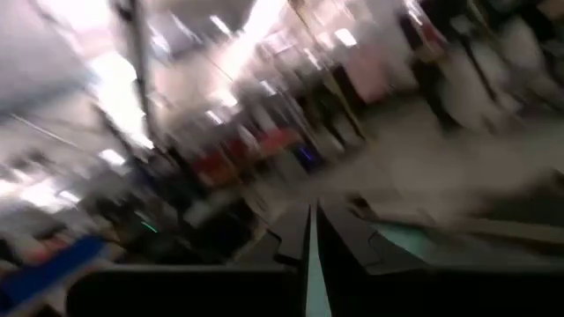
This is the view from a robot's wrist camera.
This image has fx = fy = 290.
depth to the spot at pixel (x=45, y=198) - 302.2 cm
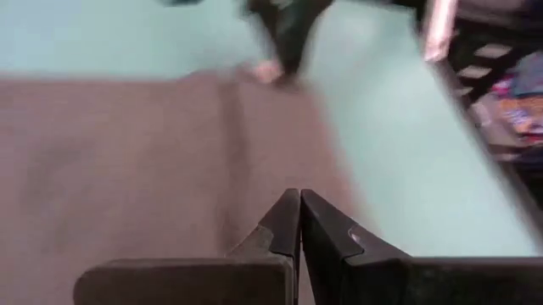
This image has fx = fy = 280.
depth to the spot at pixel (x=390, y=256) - 5.6 cm
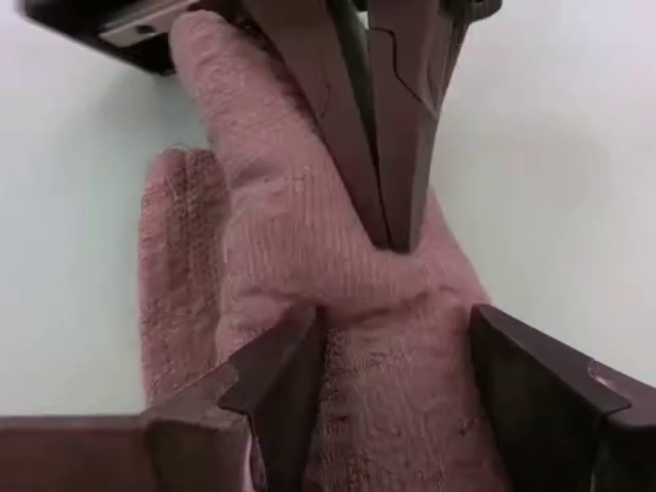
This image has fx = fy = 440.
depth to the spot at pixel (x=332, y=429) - 9.9 cm
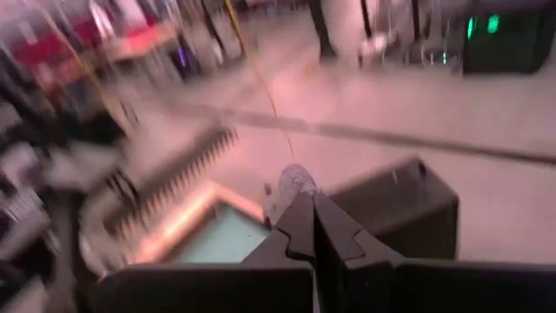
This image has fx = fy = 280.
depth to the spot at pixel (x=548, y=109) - 188.4 cm
